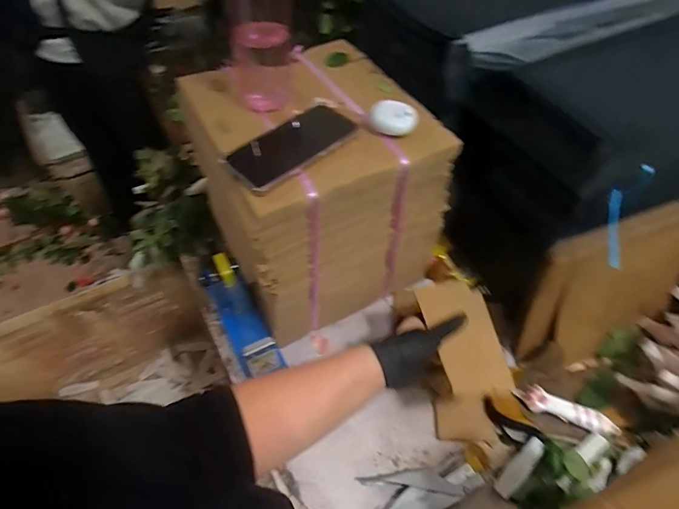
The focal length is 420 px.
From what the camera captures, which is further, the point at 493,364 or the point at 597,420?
the point at 597,420

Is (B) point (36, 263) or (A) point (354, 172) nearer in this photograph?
(A) point (354, 172)

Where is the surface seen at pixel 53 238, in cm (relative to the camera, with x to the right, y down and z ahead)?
(-139.5, -7.8, 205.3)

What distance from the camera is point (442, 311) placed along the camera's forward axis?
0.524 metres

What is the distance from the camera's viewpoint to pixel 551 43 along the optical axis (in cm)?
58.2

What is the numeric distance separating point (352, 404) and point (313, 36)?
1011 mm

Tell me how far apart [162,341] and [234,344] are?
0.615m

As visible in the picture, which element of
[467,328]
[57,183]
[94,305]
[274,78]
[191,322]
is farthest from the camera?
[57,183]

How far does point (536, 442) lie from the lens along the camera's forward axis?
563 mm

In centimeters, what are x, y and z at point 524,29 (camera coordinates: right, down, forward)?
(24.3, -29.6, 55.4)

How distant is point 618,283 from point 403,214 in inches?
12.44

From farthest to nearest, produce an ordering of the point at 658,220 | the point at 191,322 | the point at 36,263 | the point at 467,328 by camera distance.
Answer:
the point at 36,263
the point at 191,322
the point at 658,220
the point at 467,328

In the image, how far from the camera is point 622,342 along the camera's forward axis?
25.91 inches

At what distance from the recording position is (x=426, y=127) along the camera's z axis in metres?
0.539

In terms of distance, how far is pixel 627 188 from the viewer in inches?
21.17

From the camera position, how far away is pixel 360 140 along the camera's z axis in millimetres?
530

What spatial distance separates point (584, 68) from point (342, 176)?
0.339 metres

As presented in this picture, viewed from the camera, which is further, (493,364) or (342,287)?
(342,287)

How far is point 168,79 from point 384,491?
141.5 centimetres

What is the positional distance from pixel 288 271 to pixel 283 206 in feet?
0.360

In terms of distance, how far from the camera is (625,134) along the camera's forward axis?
0.524 meters

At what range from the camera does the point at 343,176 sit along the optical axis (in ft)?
1.641

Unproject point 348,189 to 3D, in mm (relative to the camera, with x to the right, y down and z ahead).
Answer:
(10, -77, 500)
